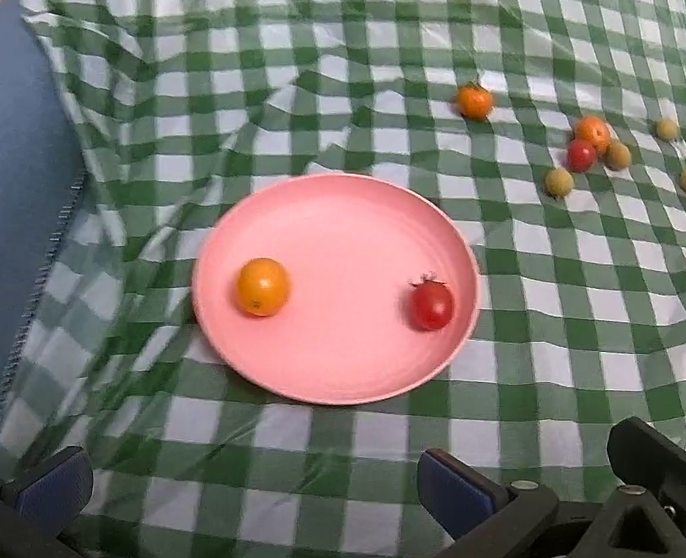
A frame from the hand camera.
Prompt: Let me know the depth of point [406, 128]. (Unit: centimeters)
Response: 48 centimeters.

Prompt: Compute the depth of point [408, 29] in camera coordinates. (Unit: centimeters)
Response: 53 centimeters.

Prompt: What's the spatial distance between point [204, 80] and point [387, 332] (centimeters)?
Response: 34 centimeters.

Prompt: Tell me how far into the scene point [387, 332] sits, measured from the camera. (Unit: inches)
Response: 13 inches.

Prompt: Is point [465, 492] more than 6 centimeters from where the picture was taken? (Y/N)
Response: Y.

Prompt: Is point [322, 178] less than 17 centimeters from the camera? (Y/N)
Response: N.

